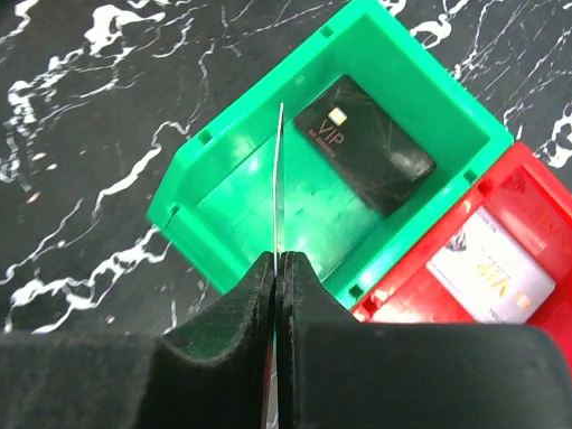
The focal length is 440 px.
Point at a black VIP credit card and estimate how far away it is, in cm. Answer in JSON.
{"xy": [367, 149], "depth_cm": 30.9}
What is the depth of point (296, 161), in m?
0.31
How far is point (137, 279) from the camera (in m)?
0.29
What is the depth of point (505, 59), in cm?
33.2
